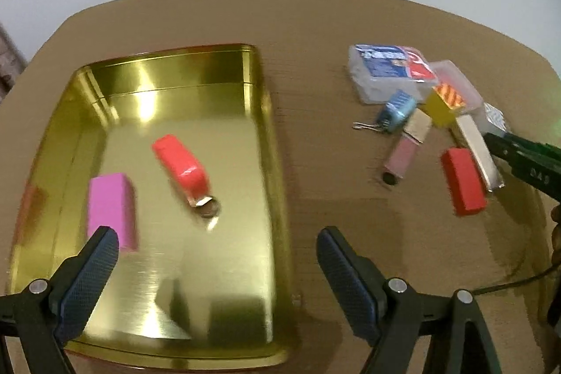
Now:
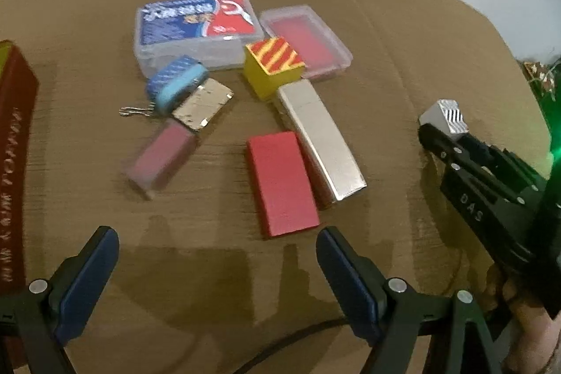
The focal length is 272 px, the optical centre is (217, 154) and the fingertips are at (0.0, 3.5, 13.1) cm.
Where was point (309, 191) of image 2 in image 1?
[479, 185]
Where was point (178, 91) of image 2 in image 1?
[406, 115]
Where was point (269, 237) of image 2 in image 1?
[463, 213]
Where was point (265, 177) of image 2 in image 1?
[459, 176]
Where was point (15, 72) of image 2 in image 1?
[263, 74]
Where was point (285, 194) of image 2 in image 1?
[470, 187]
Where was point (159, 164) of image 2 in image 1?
[405, 163]
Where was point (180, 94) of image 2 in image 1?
[406, 117]
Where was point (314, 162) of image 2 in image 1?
[479, 168]
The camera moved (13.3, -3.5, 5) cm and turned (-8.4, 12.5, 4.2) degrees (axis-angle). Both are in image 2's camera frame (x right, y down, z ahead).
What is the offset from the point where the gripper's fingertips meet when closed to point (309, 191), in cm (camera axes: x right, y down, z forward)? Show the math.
Match in image 1: (479, 185)
Lens distortion: too large to triangulate
Estimated depth ≈ 14.1 cm
Right of the camera ≈ 5.0 cm
Down from the camera ≈ 2.0 cm
From the fingertips = (right, down, depth) − fingertips = (5.0, 2.0, 14.1) − (0.0, 3.5, 13.1) = (5.0, -1.5, 1.0) cm
Between the fingers? no
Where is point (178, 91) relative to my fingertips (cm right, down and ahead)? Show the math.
Match in image 1: (406, 115)
Lens distortion: too large to triangulate
Estimated depth ≈ 15.4 cm
Right of the camera = (x − centre x) × depth ÷ focal length = (178 − 217) × 15.4 ÷ 272 = -2.2 cm
Down from the camera = (y − centre y) × depth ÷ focal length = (91 − 154) × 15.4 ÷ 272 = -3.6 cm
From the fingertips = (right, down, depth) − fingertips = (-2.2, -3.6, 15.4) − (0.0, 3.5, 13.1) = (-2.2, -7.1, 2.3) cm
Between the fingers? no
